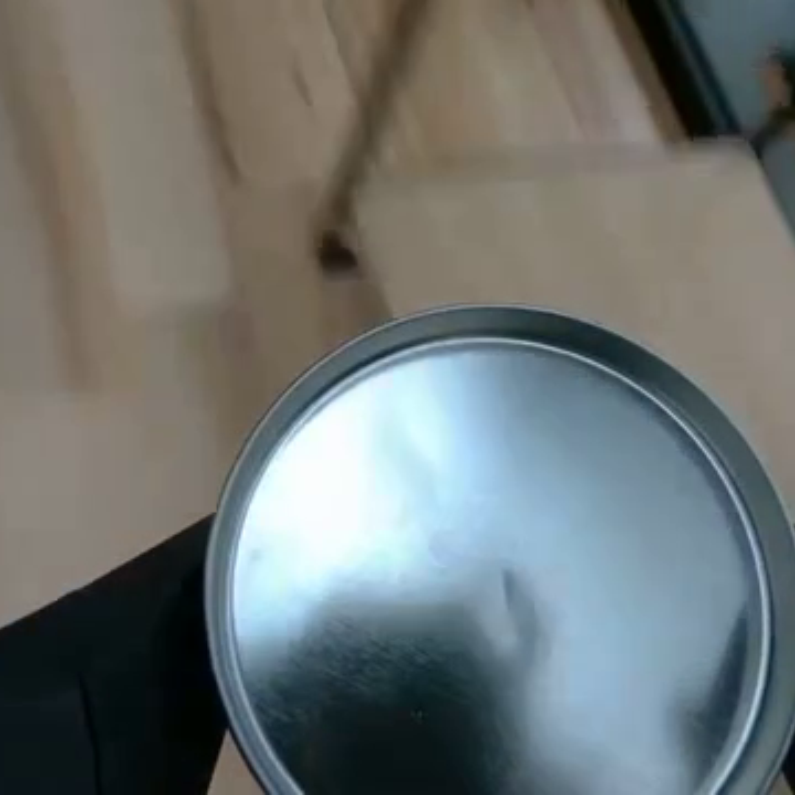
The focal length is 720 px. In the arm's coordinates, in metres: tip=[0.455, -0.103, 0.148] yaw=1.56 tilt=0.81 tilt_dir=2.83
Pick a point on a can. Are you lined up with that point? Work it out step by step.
Can: pixel (509, 550)
Spot straight below the gripper: (493, 522)
Error right in the picture ≈ -0.007 m (measured parallel to the ground, though from here the point appears right of the landing spot)
Error up in the picture ≈ -0.009 m
Picture right, in the arm's axes = (cos(yaw), sin(yaw)) = (cos(1.56), sin(1.56)) = (0.011, 1.000)
Picture up, in the arm's axes = (-sin(yaw), cos(yaw)) = (-1.000, 0.011)
Move = error right * picture right + error up * picture up = -0.007 * (0.011, 1.000) + (-0.009) * (-1.000, 0.011) = (0.009, -0.007) m
New position = tip + move = (0.455, -0.103) + (0.009, -0.007) = (0.464, -0.110) m
Distance to move = sqrt(0.009^2 + (-0.007)^2) = 0.011 m
Lined up (within 0.02 m)? 0.011 < 0.02, so yes
